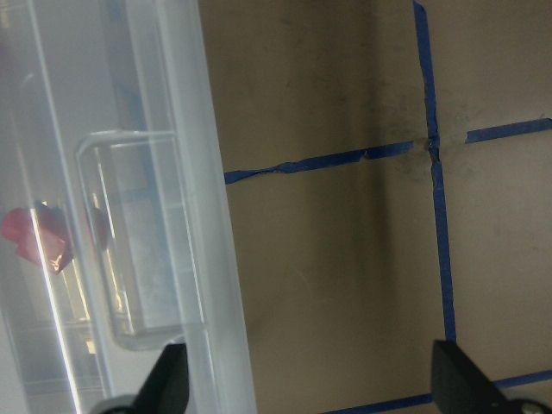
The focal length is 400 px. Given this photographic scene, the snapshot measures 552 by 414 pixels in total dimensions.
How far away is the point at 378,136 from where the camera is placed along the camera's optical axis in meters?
0.335

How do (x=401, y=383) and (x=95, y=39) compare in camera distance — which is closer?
(x=95, y=39)

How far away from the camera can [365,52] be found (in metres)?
0.323

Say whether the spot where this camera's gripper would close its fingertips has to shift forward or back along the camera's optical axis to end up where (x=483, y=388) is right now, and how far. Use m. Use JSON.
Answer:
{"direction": "back", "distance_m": 0.048}

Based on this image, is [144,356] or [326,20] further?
[144,356]

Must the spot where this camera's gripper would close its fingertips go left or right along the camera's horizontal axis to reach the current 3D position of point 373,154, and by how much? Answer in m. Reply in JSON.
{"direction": "right", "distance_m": 0.068}

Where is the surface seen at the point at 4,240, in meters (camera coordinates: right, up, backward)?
(-0.227, -0.030, -0.326)

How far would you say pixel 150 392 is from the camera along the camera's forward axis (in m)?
0.113

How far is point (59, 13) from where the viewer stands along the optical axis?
30.2 centimetres

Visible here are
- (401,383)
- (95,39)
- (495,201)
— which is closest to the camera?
(95,39)

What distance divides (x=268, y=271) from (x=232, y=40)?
0.194 meters

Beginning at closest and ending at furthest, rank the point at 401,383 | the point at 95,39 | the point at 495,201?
the point at 95,39
the point at 495,201
the point at 401,383

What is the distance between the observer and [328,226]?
0.346 metres

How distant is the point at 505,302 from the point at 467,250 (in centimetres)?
6.5

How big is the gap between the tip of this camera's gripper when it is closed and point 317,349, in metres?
0.220

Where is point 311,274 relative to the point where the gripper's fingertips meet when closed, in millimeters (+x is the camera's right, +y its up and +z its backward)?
(16, -2, -193)

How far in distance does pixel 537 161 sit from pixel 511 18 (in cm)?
12.2

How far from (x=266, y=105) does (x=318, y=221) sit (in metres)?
0.107

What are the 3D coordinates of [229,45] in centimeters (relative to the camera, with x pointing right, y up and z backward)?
(-4.1, 12.7, -31.7)

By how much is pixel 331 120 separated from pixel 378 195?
76mm

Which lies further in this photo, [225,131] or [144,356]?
[144,356]

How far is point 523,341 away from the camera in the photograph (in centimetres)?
37.6

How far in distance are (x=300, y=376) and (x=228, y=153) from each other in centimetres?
21.5

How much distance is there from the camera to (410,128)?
1.100 feet

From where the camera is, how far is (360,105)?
1.083 ft

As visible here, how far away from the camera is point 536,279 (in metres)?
0.365

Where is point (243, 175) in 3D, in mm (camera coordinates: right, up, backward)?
(-32, 24, -335)
